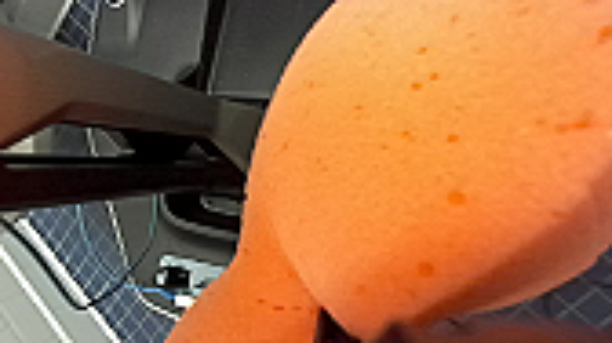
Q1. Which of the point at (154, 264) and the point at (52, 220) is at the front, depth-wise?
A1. The closer one is the point at (154, 264).

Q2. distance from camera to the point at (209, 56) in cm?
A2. 48.3 cm, roughly.

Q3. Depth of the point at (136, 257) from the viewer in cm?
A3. 47.1 cm from the camera.

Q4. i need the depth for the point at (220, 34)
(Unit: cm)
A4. Roughly 49.7 cm.

